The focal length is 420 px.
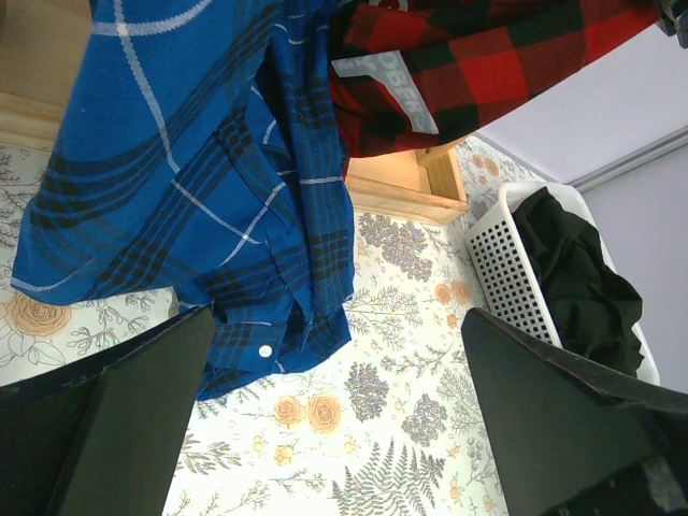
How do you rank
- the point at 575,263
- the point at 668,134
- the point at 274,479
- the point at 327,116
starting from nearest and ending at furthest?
the point at 327,116 → the point at 274,479 → the point at 575,263 → the point at 668,134

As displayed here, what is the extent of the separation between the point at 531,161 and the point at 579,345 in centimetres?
50.0

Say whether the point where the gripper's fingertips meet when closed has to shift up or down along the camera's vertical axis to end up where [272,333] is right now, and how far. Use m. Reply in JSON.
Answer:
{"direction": "down", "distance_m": 0.044}

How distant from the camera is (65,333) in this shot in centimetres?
31.7

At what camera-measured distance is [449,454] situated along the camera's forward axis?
1.617 ft

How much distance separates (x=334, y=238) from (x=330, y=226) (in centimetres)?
1.1

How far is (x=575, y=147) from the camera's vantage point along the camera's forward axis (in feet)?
2.87

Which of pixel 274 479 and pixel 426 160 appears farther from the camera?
pixel 426 160

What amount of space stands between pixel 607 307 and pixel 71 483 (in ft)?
2.07

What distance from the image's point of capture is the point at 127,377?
0.300 ft

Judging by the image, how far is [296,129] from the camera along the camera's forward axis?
0.32 metres

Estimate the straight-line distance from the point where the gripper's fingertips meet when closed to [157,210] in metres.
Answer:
0.18

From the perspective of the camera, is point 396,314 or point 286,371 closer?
point 286,371

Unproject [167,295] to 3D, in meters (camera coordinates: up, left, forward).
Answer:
(-0.028, 0.159, 0.370)

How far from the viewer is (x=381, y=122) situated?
35.6 cm

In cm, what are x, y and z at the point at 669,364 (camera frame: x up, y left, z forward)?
(-18.3, -58.2, 74.4)

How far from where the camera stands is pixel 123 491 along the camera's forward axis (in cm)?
9.0

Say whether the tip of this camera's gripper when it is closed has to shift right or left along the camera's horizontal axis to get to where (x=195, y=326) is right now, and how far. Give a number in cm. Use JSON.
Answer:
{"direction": "left", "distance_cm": 4.4}

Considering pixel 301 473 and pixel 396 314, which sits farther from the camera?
pixel 396 314

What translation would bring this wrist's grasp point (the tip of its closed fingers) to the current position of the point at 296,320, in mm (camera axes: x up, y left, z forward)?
(-35, 43, 240)

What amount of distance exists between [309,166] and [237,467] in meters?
0.26

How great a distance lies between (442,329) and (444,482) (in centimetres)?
18.3

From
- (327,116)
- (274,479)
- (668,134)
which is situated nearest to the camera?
(327,116)

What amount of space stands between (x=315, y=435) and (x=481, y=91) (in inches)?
13.08

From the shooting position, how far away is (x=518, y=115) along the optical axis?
31.27 inches

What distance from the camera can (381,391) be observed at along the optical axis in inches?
18.39

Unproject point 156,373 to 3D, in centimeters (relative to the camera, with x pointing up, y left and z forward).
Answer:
(-2.8, 4.8, 10.5)
